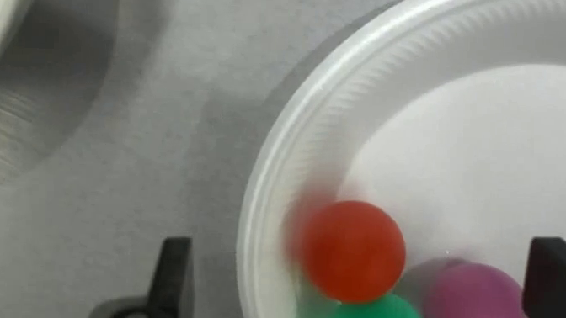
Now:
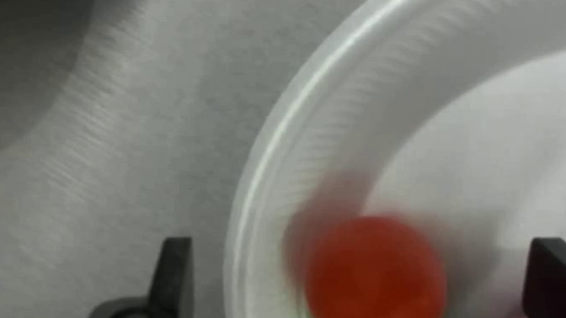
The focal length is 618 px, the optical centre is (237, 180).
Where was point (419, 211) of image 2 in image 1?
[378, 195]
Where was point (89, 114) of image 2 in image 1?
[108, 136]
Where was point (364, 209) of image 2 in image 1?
[339, 195]
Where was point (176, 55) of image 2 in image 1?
[183, 85]
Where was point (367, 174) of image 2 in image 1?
[343, 166]
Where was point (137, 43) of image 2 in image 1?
[151, 76]
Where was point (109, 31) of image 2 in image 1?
[127, 68]
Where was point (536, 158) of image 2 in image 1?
[458, 150]
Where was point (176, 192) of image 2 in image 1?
[183, 195]
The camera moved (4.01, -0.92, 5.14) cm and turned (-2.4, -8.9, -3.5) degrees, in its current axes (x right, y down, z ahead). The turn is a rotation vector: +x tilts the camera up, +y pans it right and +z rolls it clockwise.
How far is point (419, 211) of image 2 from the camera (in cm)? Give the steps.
Same point in image 1: (378, 195)
Lens distortion: small
Without the rotation = (378, 195) rotated by (2.4, 8.9, 3.5) degrees = (483, 181)
Parallax in x = 483 - 419 = 64 px
Pixels from centre = 483 - 237 = 246 px
Depth = (focal length * move right - pixels from centre * move ahead) / parallax = (618 * 4.01 - 246 * 5.14) / 64 = (2478.18 - 1264.44) / 64 = 1213.74 / 64 = 19.0 cm
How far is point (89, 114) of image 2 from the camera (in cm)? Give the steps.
Same point in image 1: (108, 136)
Lens distortion: small
Without the rotation = (108, 136) rotated by (2.4, 8.9, 3.5) degrees = (209, 106)
Parallax in x = 209 - 89 = 120 px
Pixels from centre = 209 - 237 = -28 px
Depth = (focal length * move right - pixels from centre * move ahead) / parallax = (618 * 4.01 - (-28) * 5.14) / 120 = (2478.18 - (-143.92)) / 120 = 2622.1 / 120 = 21.9 cm
